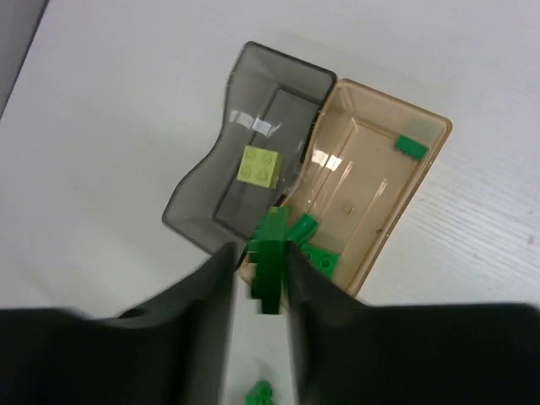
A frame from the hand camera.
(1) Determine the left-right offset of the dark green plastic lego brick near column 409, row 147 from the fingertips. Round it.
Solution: 4 in right.
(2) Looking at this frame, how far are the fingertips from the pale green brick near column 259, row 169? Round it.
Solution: About 6 in.
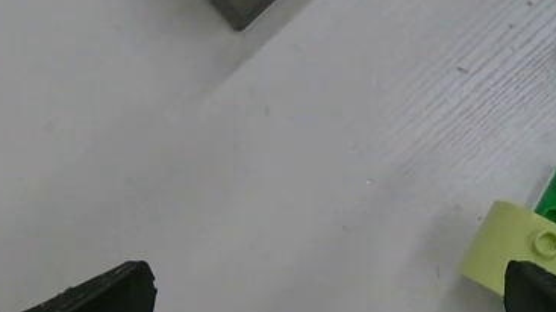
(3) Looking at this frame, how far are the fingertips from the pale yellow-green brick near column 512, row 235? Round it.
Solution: About 3 in.
